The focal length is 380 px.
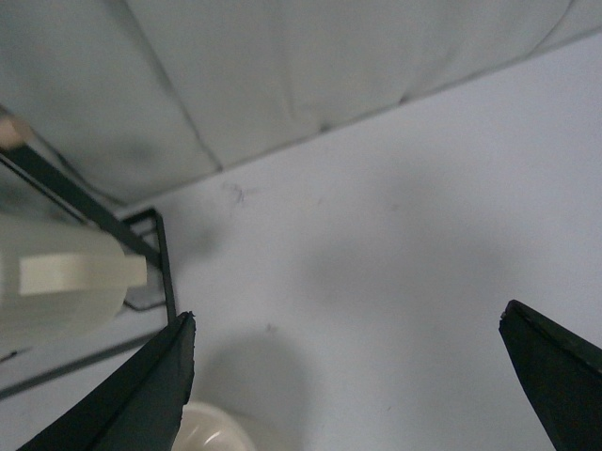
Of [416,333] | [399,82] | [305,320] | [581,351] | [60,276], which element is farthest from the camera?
[399,82]

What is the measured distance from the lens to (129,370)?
7.6cm

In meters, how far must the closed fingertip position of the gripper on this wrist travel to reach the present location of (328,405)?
0.188

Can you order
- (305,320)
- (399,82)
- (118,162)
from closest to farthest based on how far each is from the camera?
(305,320) < (118,162) < (399,82)

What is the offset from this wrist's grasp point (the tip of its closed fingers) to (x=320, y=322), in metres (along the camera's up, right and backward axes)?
(-0.049, 0.007, -0.189)

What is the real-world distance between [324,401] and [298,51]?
25.2 centimetres

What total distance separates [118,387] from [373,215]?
277mm

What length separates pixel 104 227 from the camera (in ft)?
0.844

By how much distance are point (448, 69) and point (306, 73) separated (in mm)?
146

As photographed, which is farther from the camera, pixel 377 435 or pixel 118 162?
pixel 118 162

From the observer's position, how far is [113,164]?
1.028 ft

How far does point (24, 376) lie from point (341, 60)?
36.8cm

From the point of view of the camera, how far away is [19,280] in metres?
0.174

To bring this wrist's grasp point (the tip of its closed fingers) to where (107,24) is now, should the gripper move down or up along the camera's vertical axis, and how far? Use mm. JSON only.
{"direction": "up", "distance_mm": 144}

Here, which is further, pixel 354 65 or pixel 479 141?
pixel 479 141

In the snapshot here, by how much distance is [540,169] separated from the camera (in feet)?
1.045

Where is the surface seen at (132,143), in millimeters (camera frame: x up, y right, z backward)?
(70, -136, -300)

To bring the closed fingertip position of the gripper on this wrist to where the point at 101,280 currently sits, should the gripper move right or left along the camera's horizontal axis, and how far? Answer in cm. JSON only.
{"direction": "left", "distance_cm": 11.2}

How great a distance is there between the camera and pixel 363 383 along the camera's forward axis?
262mm

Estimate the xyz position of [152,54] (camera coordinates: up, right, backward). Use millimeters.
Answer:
(114, -96, -241)

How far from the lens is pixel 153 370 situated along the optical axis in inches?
3.02

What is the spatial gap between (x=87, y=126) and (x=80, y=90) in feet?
0.103

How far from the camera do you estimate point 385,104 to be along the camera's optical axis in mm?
369

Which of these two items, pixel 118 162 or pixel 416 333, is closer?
pixel 416 333

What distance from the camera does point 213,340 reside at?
0.978 ft

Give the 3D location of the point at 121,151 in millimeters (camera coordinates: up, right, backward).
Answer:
(64, -147, -304)

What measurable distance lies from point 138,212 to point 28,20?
0.192 meters
